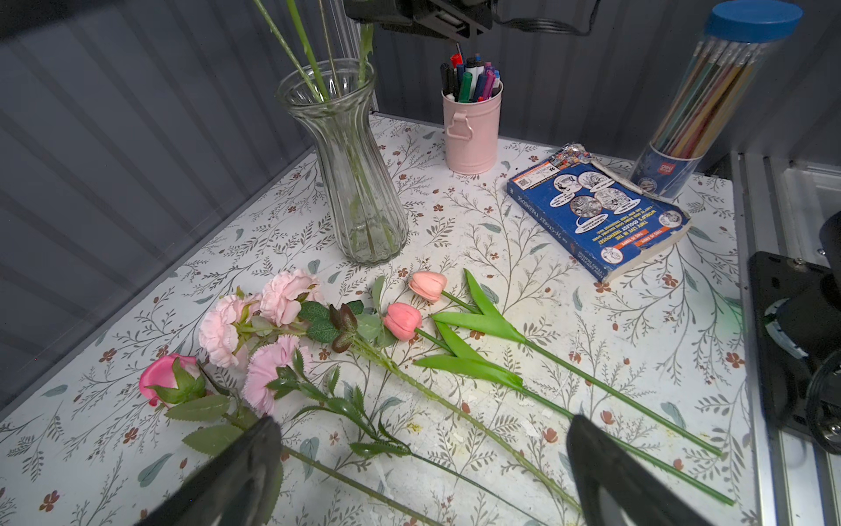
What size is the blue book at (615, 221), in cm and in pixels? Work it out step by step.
Actual span ≈ 19.6 cm
Edges: (549, 157), (652, 256)
Span in pixels = √((652 - 549)² + (256 - 157)²) = 143 px
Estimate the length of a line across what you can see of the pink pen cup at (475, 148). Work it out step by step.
Actual span ≈ 10.7 cm
Edges: (473, 103), (477, 174)
Span in pixels = √((477 - 473)² + (174 - 103)²) = 71 px
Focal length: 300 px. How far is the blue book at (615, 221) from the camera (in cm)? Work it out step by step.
Depth = focal length × actual span / span in pixels = 300 × 19.6 / 143 = 41.1 cm
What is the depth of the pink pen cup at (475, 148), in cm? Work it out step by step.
Depth = focal length × actual span / span in pixels = 300 × 10.7 / 71 = 45.2 cm
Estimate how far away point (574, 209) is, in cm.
40.0
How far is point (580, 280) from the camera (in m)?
0.36
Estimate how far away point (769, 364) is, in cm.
27.9
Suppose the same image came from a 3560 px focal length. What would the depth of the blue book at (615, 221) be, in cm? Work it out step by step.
Depth = focal length × actual span / span in pixels = 3560 × 19.6 / 143 = 487.9 cm
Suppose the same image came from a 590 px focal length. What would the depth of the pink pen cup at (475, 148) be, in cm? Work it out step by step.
Depth = focal length × actual span / span in pixels = 590 × 10.7 / 71 = 88.9 cm
